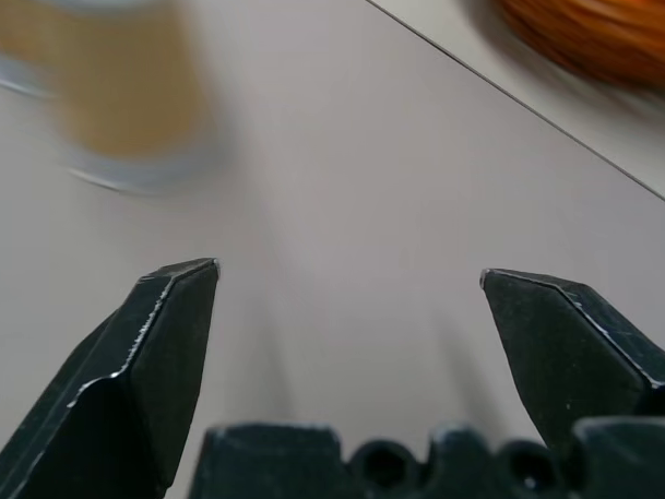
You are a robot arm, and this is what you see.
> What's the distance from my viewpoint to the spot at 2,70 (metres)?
0.196 m
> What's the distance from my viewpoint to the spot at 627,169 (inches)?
10.2 in
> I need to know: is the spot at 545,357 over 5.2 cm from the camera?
yep
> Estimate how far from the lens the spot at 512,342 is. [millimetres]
92 mm
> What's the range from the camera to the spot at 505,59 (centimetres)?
29.3 cm
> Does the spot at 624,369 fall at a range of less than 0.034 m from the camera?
nope
